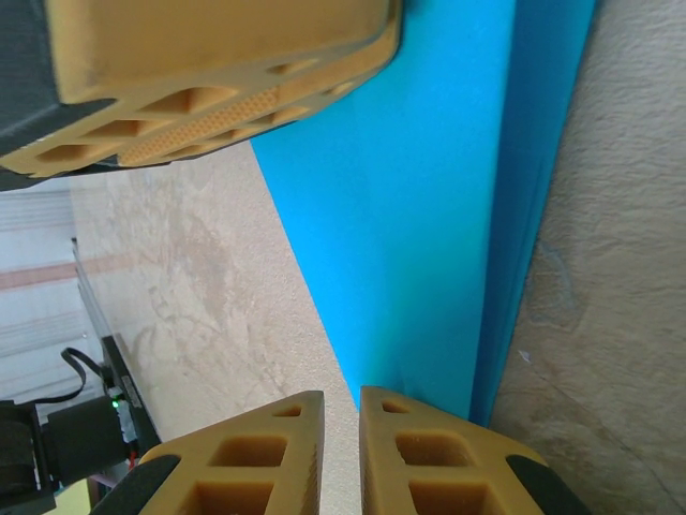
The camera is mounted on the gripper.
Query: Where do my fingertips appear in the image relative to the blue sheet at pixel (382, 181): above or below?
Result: below
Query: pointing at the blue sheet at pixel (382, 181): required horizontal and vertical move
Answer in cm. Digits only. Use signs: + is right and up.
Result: 0.7, 4.8
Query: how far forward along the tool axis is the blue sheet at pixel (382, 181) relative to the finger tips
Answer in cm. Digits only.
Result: 1.3
